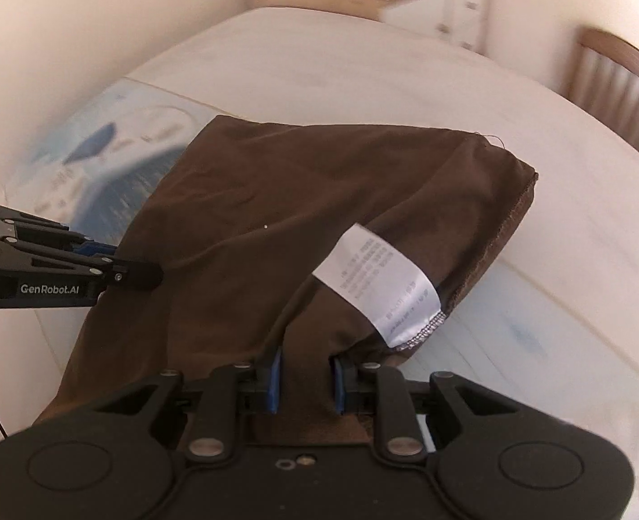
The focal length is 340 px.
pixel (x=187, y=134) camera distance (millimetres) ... 377
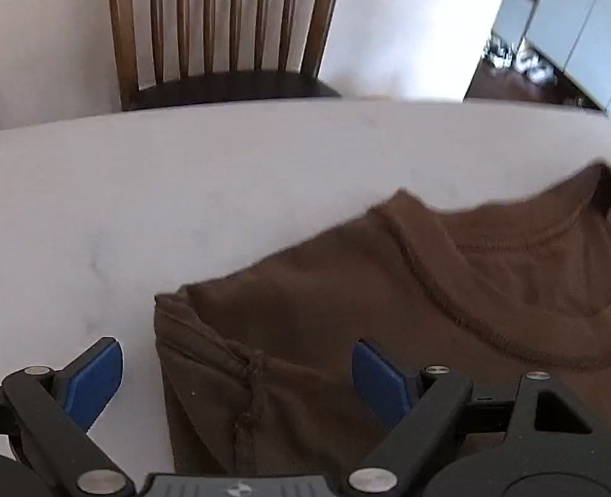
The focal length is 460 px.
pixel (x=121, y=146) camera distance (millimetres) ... 203
